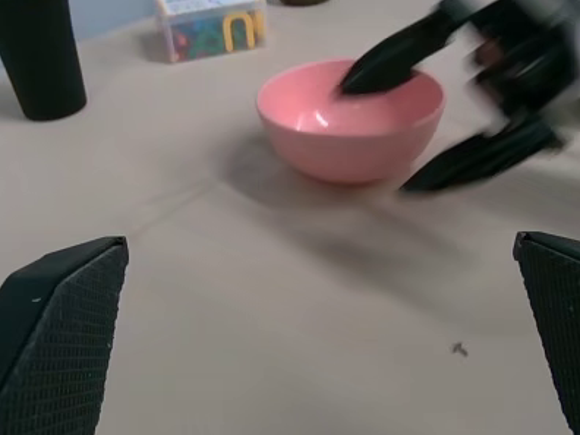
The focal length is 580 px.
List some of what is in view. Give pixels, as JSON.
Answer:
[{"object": "pink bowl", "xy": [352, 117]}]

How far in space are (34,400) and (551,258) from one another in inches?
3.04

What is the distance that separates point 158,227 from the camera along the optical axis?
38.9 centimetres

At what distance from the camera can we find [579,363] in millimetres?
85

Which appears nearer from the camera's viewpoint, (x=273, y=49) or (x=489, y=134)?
(x=489, y=134)

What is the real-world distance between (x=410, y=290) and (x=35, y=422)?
0.268 meters

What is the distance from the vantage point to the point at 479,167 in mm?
297

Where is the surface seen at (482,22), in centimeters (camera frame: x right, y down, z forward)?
(10.1, -10.3, 30.5)

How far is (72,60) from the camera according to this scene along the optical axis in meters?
0.544

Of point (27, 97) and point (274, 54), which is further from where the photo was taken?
point (274, 54)

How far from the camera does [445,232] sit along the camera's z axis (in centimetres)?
35.0

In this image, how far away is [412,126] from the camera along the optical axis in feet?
1.152

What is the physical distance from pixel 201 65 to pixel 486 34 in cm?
39.7

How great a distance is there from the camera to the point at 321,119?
44.3cm

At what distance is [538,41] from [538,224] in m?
0.114

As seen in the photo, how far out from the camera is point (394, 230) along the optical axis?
0.358 metres

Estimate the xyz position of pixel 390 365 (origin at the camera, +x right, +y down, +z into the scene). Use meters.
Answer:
(0.047, 0.070, 0.276)

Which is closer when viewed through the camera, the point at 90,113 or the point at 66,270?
the point at 66,270
